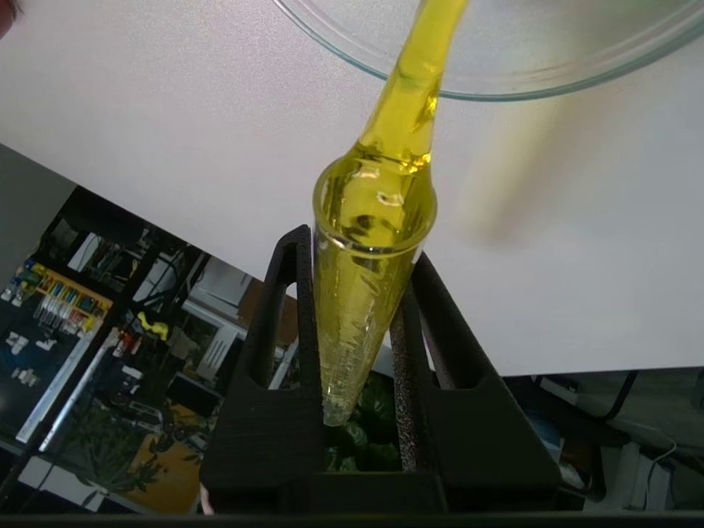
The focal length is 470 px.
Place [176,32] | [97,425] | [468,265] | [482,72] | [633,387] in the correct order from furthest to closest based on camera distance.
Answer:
[97,425]
[633,387]
[468,265]
[176,32]
[482,72]

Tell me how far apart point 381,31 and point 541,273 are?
16.4cm

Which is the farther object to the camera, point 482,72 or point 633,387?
point 633,387

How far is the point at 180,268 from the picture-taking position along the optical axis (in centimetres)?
234.8

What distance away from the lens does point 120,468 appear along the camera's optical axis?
253.6 centimetres

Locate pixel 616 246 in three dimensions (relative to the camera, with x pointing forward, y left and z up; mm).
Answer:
(191, -101, 7)

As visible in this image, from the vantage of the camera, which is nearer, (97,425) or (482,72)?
(482,72)

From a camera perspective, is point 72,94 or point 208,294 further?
point 208,294

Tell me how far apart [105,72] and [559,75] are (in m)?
0.231

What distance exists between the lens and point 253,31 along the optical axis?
0.167 meters

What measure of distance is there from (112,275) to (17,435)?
125.1 centimetres

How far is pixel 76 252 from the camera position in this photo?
234.6 cm

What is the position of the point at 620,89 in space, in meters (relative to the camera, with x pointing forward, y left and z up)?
(0.132, -0.071, 0.047)

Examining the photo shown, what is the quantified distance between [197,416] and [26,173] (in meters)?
2.278

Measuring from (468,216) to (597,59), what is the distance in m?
0.134

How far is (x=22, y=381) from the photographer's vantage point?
2.750m

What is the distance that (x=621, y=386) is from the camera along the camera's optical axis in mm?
2057

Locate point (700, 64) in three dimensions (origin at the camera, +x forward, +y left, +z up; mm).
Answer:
(118, -82, 47)

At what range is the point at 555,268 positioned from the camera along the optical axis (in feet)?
0.733

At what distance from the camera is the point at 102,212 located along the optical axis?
1622mm

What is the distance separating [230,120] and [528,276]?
165mm

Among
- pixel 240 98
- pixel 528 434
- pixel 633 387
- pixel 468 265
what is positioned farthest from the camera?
pixel 633 387

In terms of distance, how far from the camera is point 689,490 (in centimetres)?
254.9
